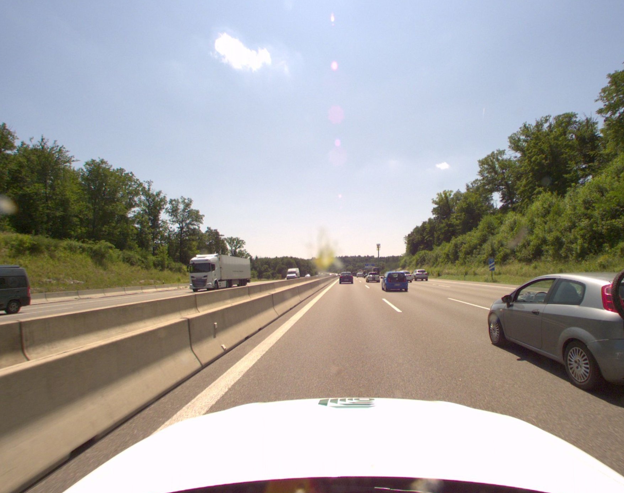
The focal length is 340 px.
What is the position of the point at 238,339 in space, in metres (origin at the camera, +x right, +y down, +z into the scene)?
(-1.54, 1.97, 7.43)

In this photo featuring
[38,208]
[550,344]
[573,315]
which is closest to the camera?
[573,315]

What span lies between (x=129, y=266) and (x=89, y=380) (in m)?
58.7

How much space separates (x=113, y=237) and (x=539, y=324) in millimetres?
80497

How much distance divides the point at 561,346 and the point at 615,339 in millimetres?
1053

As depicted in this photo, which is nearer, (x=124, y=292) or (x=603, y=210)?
(x=603, y=210)

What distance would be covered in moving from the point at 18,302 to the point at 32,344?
18.6 metres

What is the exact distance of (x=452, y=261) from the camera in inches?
2614

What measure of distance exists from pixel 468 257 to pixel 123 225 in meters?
70.7

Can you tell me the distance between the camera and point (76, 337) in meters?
6.54

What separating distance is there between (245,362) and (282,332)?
2873mm

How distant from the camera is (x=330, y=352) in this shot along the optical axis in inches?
250

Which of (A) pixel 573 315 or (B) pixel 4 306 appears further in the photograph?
(B) pixel 4 306

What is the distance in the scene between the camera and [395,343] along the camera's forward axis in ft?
22.5

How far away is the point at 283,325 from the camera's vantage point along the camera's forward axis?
985 centimetres

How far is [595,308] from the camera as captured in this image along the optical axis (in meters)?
3.83

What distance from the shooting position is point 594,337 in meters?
3.73

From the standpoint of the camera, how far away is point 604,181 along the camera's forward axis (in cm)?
3181

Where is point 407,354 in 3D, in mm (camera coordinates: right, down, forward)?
(1755, 1934, 6014)

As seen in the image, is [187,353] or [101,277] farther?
[101,277]

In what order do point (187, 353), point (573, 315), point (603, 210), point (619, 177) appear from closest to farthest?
1. point (573, 315)
2. point (187, 353)
3. point (603, 210)
4. point (619, 177)

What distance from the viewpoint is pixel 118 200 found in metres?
67.1

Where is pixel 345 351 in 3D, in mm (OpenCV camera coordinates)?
(660, 1980, 6402)
